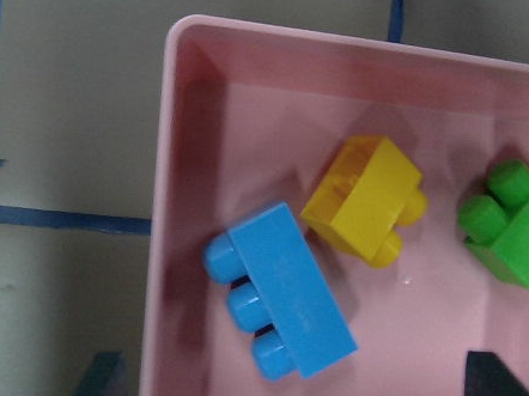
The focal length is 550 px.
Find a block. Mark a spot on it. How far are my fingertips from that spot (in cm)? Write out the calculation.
Where the fingertips would meet: at (298, 359), depth ≈ 16.0 cm
Block: at (280, 300), depth ≈ 31.5 cm
Ahead = object depth - fingertip depth = 31.5 - 16.0 = 15.5 cm
Right of the fingertips ≈ 0.2 cm
Down from the fingertips ≈ 2.2 cm
Distance = √(ahead² + right² + down²) = √(15.5² + 0.2² + 2.2²) = 15.7 cm
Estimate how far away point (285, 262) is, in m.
0.315
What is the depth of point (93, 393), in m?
0.123
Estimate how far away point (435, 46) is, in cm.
37.2
